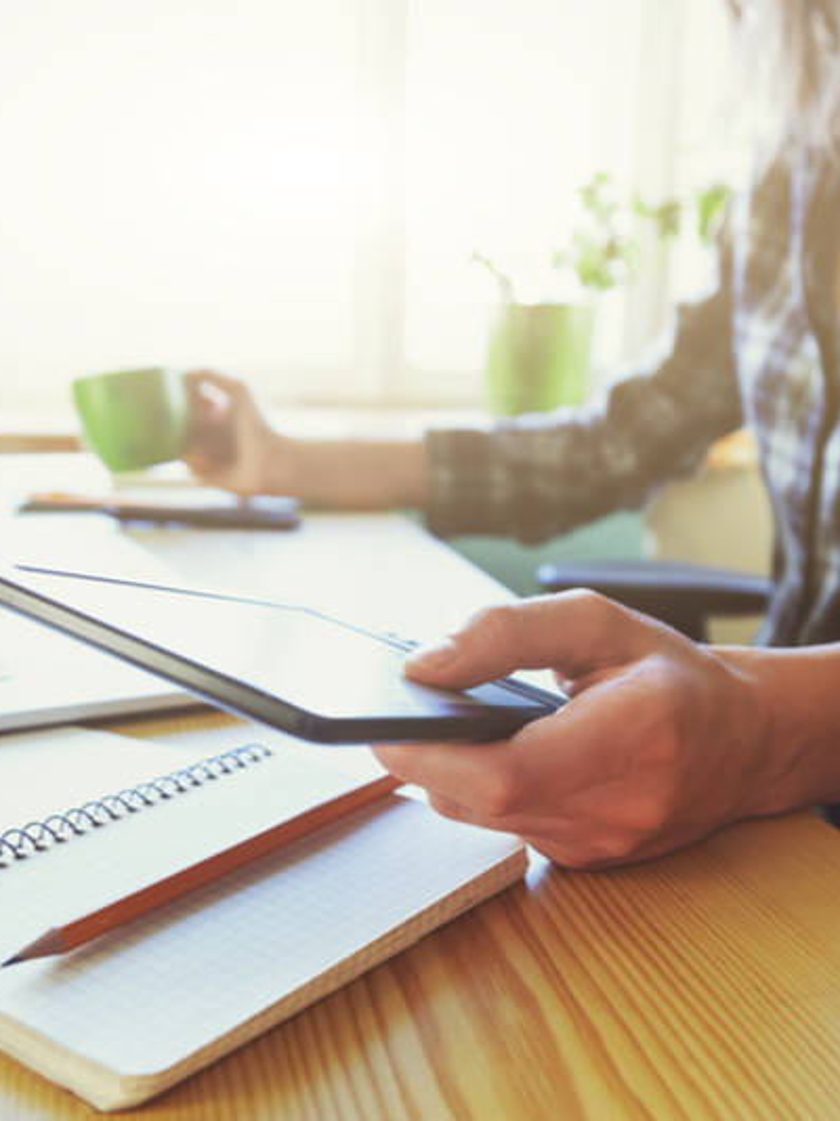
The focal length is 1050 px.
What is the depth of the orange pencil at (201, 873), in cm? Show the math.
Opposite edges: (4, 966), (397, 784)
Physical size parallel to the image plane ≈ 14.4 cm
Size in pixels = √((397 - 4)² + (966 - 784)²) = 433 px
Depth = focal length · physical size / size in pixels = 1050 · 14.4 / 433 = 34.9 cm
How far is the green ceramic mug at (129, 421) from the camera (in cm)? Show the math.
Opposite edges: (73, 408), (188, 408)
Physical size parallel to the image plane ≈ 10.7 cm
Size in pixels = 188 - 73 = 115 px
Depth = focal length · physical size / size in pixels = 1050 · 10.7 / 115 = 97.7 cm
